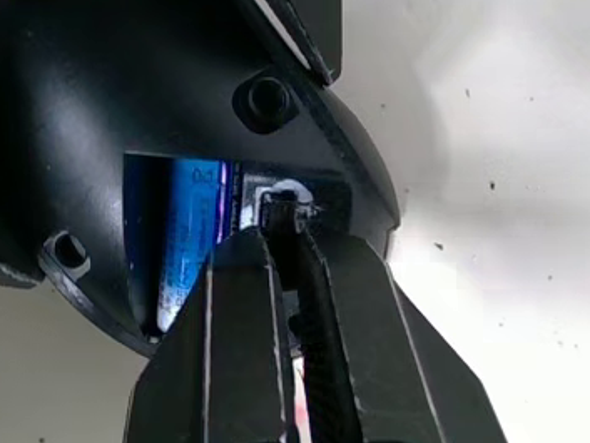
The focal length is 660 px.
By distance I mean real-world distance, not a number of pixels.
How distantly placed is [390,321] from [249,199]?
0.142 feet

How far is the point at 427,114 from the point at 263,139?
41 mm

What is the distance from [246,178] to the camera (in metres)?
0.108

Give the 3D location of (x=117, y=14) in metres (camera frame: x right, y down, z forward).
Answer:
(-0.030, -0.035, 0.107)

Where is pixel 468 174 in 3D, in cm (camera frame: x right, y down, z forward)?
(3.4, -0.9, 13.3)

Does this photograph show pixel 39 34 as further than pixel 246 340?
Yes

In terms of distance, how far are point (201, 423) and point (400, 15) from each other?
0.096 m

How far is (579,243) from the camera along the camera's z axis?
0.134 meters

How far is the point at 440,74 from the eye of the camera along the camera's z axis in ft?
0.432

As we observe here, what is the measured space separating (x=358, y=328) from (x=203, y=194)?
1.87 inches

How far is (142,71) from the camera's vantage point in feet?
0.349

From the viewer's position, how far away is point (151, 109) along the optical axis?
106mm

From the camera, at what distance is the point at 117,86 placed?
0.106 metres

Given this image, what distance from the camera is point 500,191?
133mm

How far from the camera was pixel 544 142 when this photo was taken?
0.133m

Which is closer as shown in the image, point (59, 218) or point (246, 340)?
point (246, 340)

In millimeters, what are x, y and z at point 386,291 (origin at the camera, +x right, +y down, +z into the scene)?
(10, 8, 77)

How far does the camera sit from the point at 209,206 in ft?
0.361

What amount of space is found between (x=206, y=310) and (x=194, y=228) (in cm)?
3.9

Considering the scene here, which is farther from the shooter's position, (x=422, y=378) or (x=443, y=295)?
(x=443, y=295)

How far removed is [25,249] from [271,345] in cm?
6.0
